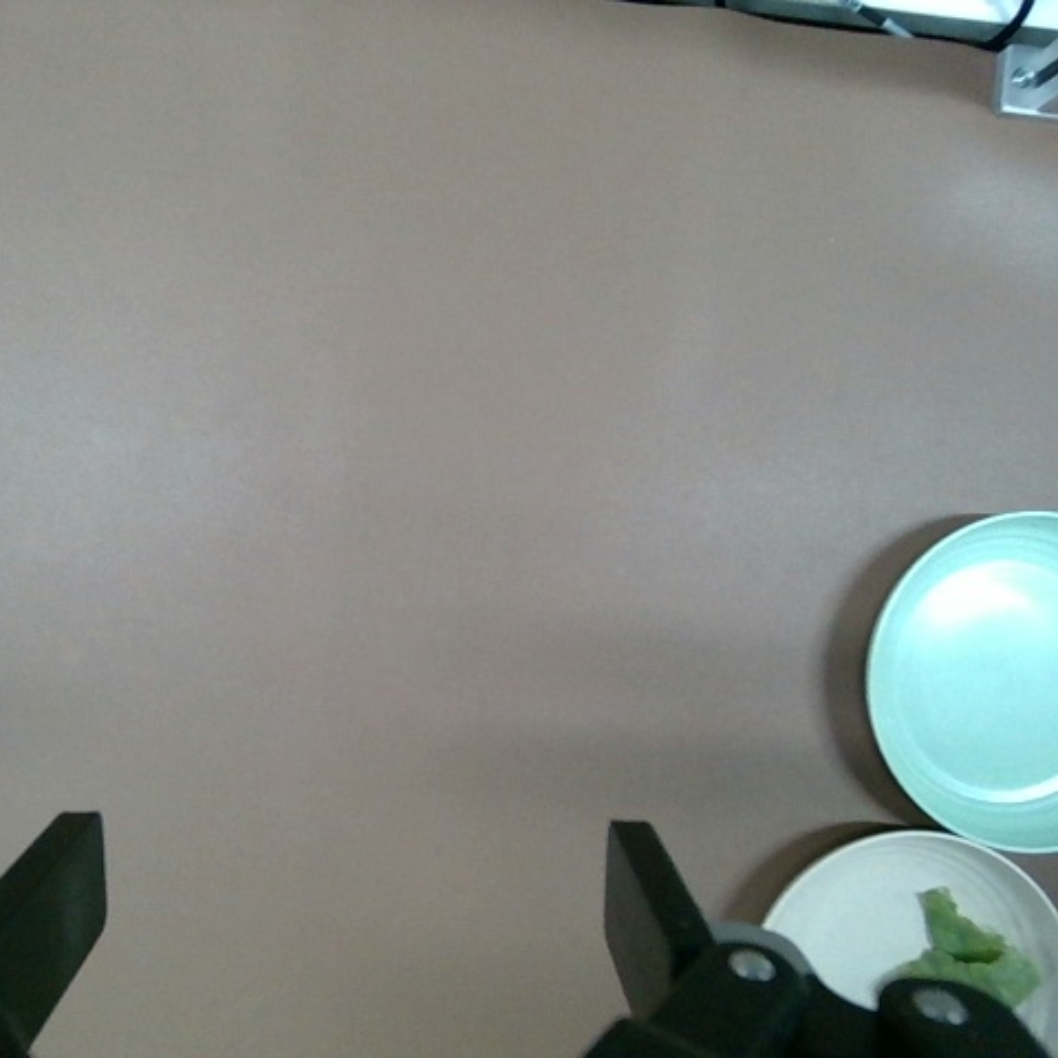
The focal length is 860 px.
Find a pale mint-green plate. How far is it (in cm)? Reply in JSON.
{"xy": [988, 651], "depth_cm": 50.6}
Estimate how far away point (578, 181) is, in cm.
50.5
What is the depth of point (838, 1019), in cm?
10.1
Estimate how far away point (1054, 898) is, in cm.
51.5
